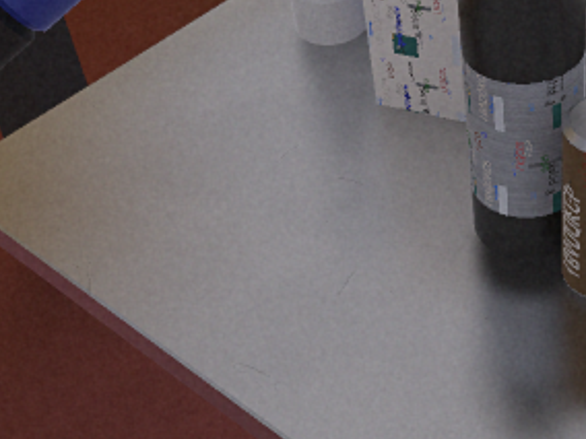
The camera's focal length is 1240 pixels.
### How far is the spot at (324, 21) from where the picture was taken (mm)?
1001

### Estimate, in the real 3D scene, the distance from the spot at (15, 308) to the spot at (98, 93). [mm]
1171

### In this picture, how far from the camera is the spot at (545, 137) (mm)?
741

